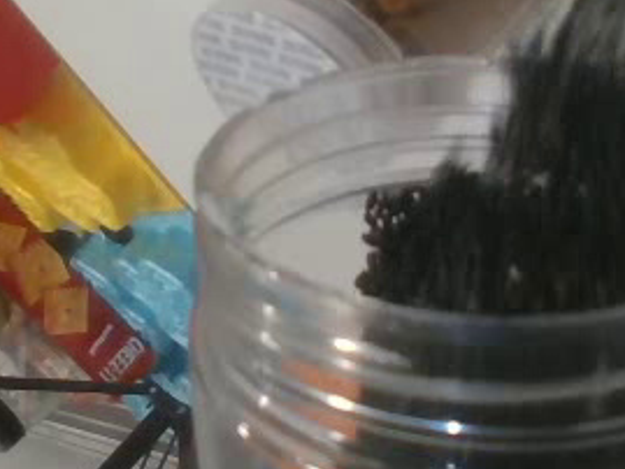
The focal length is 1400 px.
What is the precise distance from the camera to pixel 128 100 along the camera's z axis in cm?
70.5

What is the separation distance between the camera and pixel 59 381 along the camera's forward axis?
1128 mm

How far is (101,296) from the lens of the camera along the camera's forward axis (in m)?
1.160

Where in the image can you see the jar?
[498, 377]

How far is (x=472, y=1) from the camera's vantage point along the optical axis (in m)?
0.351

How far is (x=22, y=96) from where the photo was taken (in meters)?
0.942

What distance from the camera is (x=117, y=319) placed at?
1.165m

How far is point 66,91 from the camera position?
38.78 inches

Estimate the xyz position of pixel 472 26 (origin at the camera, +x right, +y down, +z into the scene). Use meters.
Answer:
(0.039, -0.051, 0.353)

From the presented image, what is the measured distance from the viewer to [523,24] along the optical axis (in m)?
0.365

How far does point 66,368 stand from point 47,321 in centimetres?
4.7

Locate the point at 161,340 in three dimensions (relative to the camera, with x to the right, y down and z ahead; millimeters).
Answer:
(-124, 87, 1151)

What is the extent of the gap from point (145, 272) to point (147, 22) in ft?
1.481
